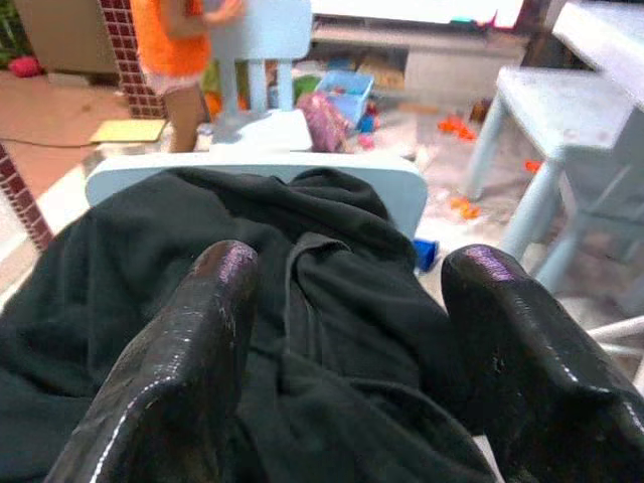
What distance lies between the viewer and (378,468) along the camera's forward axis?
0.606 feet

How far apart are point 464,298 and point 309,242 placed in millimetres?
229

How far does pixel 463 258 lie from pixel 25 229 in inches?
52.85

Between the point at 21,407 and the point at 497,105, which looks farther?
the point at 497,105

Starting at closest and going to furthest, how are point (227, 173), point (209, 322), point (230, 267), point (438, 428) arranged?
point (209, 322), point (230, 267), point (438, 428), point (227, 173)

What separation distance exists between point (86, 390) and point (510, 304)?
0.26 metres

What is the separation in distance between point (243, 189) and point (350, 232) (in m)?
0.10

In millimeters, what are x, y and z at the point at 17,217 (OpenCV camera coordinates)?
(-832, -59, 1095)

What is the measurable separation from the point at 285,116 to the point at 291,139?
0.15 m

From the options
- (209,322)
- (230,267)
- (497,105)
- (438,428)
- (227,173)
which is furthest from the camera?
(497,105)

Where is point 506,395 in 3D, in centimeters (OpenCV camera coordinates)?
(3.1, 2.7, 7.0)

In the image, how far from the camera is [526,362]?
6.5cm

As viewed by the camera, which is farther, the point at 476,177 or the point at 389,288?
the point at 476,177

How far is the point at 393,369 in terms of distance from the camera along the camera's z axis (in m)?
0.23

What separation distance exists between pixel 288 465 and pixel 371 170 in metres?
0.32

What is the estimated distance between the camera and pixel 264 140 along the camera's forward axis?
118.6 cm

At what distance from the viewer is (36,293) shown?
0.928 feet

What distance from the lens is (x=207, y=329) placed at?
0.07 meters

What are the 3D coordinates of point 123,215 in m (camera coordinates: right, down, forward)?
(-0.160, -0.019, 0.321)

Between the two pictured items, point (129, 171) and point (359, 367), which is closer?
point (359, 367)

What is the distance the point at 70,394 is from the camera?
9.59 inches

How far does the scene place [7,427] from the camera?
229 mm

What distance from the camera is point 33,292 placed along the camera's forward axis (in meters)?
0.28
